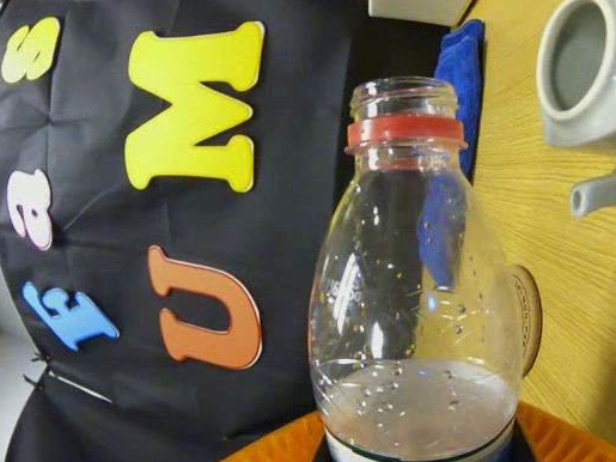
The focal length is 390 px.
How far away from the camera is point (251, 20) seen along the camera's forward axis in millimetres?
587

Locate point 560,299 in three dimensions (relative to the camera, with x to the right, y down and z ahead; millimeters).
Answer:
(146, 47, 182)

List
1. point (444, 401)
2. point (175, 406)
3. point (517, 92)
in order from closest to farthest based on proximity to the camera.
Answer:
point (444, 401)
point (517, 92)
point (175, 406)

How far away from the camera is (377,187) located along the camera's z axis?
9.1 centimetres

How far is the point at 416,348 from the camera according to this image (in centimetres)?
8.1

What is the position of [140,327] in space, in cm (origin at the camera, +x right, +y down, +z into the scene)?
(-42.9, 25.1, 84.5)

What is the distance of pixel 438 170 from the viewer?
8.8cm

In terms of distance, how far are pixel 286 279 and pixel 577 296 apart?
55.1cm

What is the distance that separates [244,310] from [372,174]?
2.210 feet

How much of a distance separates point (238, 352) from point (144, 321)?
26.8 centimetres

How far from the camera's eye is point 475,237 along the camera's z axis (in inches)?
3.33

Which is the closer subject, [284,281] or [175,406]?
[284,281]

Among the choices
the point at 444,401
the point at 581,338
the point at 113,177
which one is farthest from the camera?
the point at 113,177

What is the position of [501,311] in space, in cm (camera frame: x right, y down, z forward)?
(4.7, 2.3, 8.2)

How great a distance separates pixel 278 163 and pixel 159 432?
0.837m

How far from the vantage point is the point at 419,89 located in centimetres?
8.7

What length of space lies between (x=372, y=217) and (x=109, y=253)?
878 mm

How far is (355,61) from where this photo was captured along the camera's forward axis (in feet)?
1.865

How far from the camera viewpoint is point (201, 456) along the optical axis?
76.0 centimetres

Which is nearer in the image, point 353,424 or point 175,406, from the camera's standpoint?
point 353,424

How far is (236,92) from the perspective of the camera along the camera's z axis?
62.4cm

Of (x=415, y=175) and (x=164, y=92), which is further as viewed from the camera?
(x=164, y=92)

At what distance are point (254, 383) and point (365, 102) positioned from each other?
2.610ft
